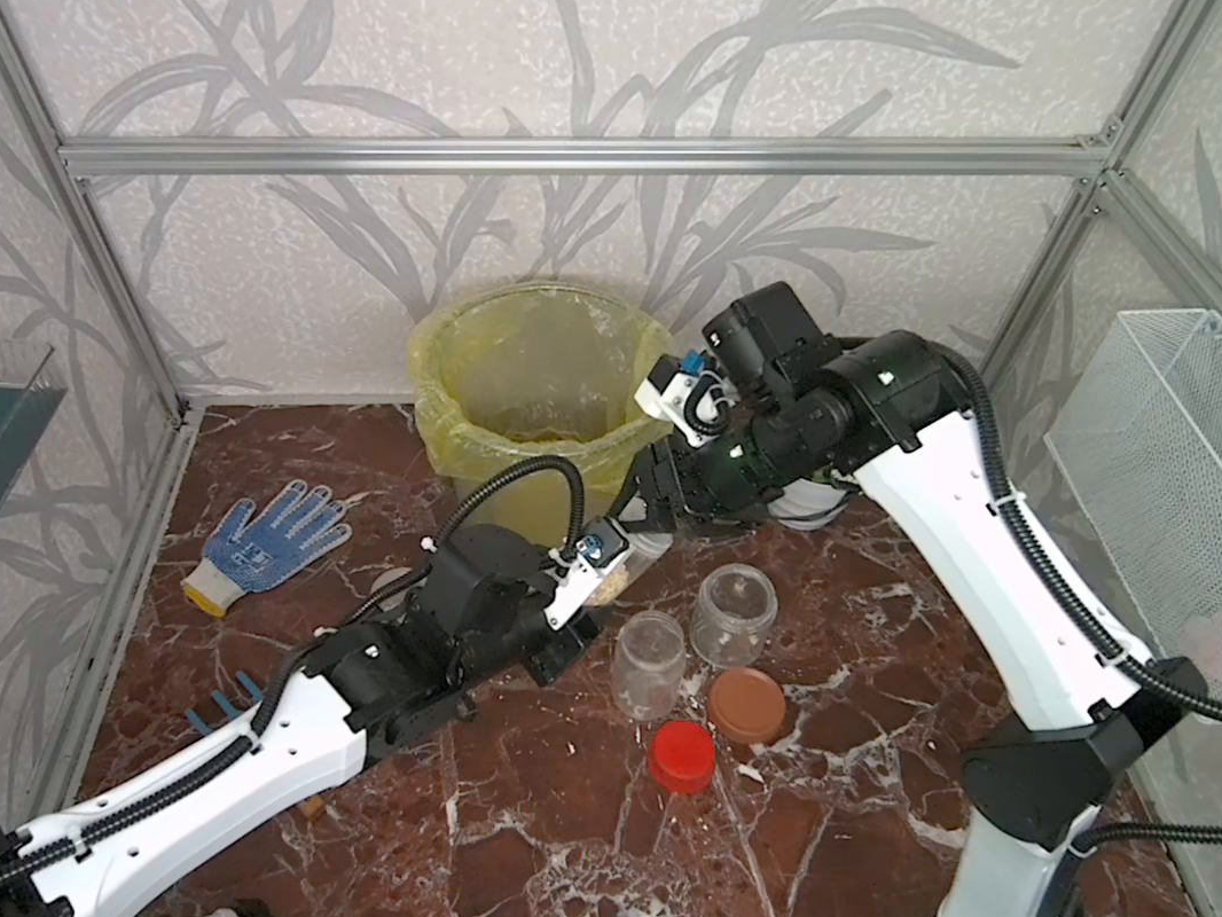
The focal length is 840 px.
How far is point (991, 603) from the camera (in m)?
0.476
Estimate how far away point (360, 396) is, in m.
1.268
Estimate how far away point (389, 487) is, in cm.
113.8
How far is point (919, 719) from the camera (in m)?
0.932
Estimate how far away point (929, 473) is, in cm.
48.5
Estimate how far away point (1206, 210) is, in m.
0.861
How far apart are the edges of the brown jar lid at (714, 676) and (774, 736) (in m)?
0.087
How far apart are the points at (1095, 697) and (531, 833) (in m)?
0.561
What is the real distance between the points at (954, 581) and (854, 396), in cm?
12.4
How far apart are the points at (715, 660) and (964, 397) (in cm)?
53.4
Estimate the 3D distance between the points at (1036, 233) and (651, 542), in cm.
74.9
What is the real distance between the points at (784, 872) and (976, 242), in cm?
79.9
